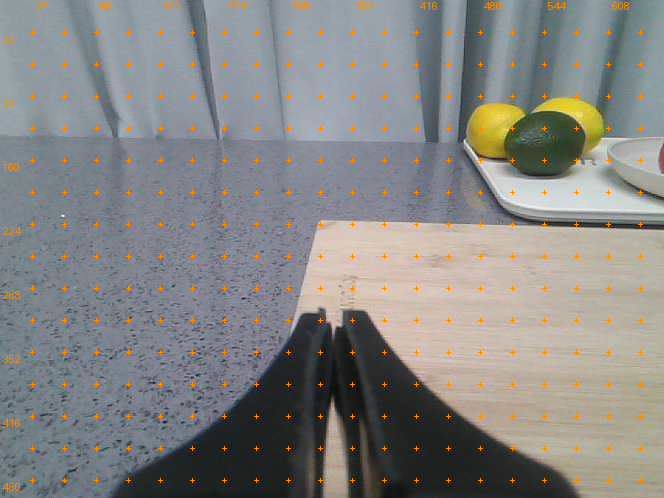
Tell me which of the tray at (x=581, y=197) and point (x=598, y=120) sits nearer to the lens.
the tray at (x=581, y=197)
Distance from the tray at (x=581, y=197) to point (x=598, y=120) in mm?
about 153 millimetres
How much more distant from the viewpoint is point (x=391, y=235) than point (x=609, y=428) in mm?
about 162 millimetres
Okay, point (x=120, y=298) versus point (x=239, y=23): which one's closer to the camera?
point (x=120, y=298)
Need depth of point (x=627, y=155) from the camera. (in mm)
about 548 millimetres
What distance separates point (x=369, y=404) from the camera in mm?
about 78 millimetres
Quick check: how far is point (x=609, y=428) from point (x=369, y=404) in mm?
about 159 millimetres
